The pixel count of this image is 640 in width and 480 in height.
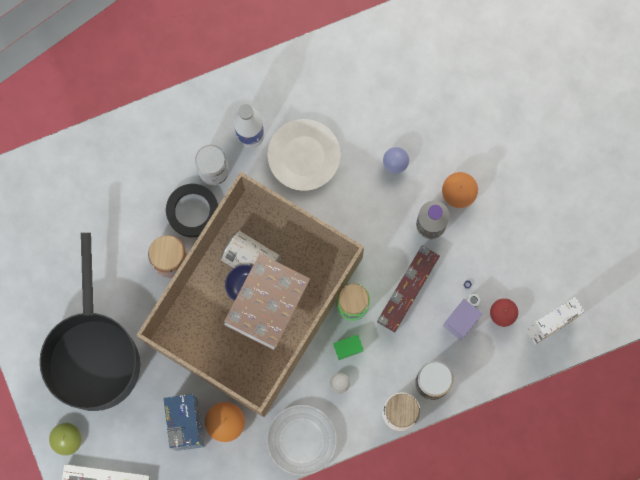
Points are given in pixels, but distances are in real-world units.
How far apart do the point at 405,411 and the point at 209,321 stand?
0.47 metres

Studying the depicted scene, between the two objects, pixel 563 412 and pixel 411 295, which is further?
pixel 563 412

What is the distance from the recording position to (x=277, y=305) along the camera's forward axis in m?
3.75

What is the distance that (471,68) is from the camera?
12.972ft

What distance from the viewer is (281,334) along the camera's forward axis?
12.235 feet

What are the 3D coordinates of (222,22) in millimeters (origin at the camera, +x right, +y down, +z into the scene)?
(-259, -577, 4816)

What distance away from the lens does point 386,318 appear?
12.573ft

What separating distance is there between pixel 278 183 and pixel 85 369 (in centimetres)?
57.3

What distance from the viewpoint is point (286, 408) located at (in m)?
3.81

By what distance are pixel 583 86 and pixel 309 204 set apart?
0.65 meters

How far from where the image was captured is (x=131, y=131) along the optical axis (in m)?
3.94

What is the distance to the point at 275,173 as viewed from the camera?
3.90 m

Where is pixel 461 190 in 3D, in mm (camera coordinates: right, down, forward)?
(300, -105, 3840)

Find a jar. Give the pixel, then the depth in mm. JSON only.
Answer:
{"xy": [401, 411], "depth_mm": 3730}

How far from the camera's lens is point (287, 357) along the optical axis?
385.6 cm

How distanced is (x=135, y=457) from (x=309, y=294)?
1.654ft

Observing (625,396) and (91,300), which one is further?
(625,396)
